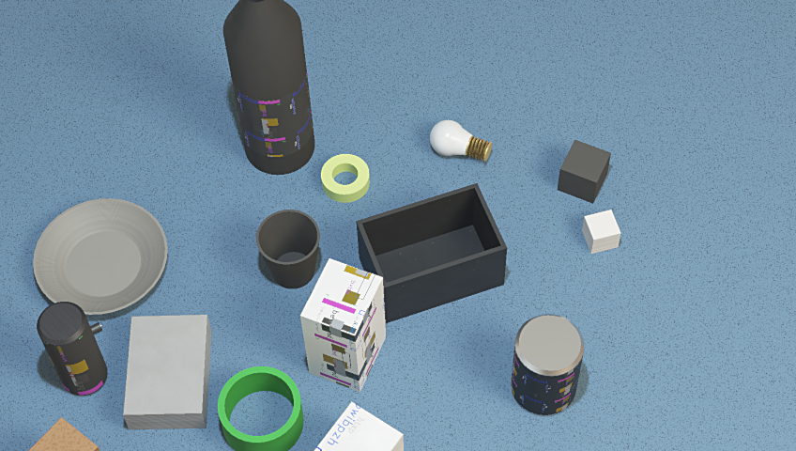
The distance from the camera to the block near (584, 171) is 1.8 meters.
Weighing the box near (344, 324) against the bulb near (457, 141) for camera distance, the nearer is the box.
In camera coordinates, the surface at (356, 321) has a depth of 1.6 meters.
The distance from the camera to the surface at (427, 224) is 1.8 meters.
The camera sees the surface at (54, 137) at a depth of 1.9 meters.
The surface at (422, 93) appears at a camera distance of 1.9 meters.
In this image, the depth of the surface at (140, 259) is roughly 1.8 meters.
